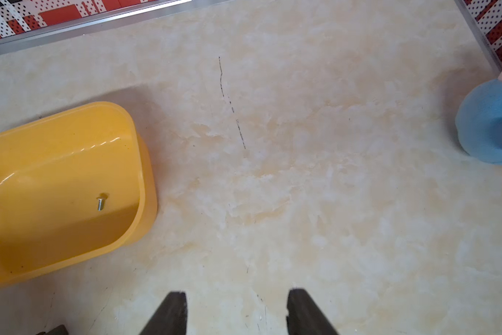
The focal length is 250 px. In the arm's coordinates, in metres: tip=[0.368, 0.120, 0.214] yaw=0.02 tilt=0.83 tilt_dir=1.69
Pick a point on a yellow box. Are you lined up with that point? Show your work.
Yellow box: at (15, 221)
Spot straight below the gripper: (252, 285)
Gap right in the image ≈ -0.314 m
Gap up in the image ≈ 0.070 m
Image right, in the arm's axes = (cos(yaw), sin(yaw)) = (cos(0.02), sin(0.02)) = (1.000, 0.020)
Image up, in the arm's axes = (-sin(yaw), cos(yaw)) = (-0.020, 1.000)
Move = gap right · image right + gap up · image up = -0.314 · (1.000, 0.020) + 0.070 · (-0.020, 1.000) = (-0.315, 0.064) m
Target = tip + move = (0.368, 0.120) + (-0.315, 0.064) = (0.053, 0.184) m
Distance to move = √((-0.315)² + 0.064²) = 0.321 m
Lined up (within 0.02 m)? 0.321 ≥ 0.02, so no
